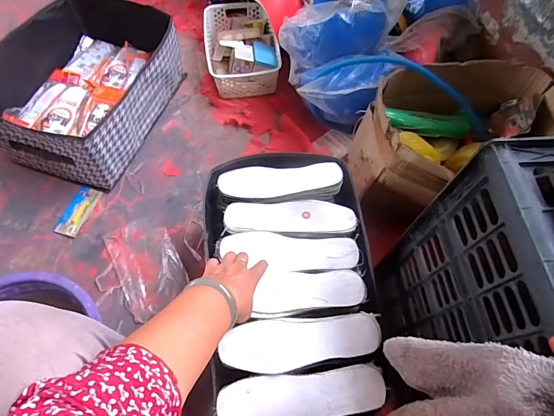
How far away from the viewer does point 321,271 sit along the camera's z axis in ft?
2.021

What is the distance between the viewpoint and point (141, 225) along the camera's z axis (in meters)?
0.812

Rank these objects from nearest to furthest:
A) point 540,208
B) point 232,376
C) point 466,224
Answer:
point 540,208, point 466,224, point 232,376

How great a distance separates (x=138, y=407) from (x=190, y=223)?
0.575 meters

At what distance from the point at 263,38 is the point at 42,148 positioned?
664 millimetres

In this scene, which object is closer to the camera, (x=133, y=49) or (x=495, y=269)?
(x=495, y=269)

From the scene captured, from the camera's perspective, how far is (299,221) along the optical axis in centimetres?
66.4

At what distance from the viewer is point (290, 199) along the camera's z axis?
695mm

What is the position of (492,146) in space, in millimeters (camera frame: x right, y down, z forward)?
(227, -65, 384)

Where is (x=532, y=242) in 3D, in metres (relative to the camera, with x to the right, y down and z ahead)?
(0.236, 0.032, 0.336)

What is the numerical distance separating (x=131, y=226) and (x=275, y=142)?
41.2cm

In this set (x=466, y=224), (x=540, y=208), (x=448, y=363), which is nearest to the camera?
(x=448, y=363)

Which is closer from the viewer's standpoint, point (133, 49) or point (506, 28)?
point (506, 28)

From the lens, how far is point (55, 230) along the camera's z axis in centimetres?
81.1

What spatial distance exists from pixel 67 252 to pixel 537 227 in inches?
32.72

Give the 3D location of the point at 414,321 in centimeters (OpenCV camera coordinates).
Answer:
(22.7, 18.7, 60.1)

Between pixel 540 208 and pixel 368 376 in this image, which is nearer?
pixel 540 208

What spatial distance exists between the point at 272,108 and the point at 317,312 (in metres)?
0.645

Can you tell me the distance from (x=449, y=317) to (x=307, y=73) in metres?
0.629

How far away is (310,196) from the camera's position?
0.697m

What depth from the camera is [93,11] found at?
3.187 feet

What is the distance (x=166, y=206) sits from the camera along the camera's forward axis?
851mm

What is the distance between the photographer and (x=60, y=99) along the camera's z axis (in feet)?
2.939
